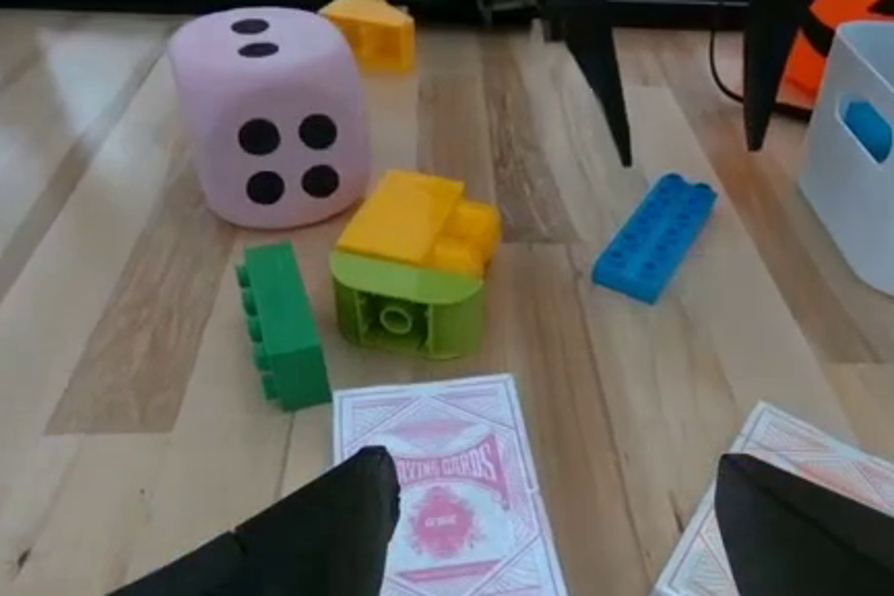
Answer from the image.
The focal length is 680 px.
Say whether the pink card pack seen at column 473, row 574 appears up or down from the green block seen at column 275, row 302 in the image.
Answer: down
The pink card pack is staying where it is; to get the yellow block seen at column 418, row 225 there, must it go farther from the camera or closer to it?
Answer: closer
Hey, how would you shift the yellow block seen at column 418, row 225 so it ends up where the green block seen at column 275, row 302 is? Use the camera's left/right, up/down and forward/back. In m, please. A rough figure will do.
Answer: left 0.05 m / down 0.04 m / back 0.04 m
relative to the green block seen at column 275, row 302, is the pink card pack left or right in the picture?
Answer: right
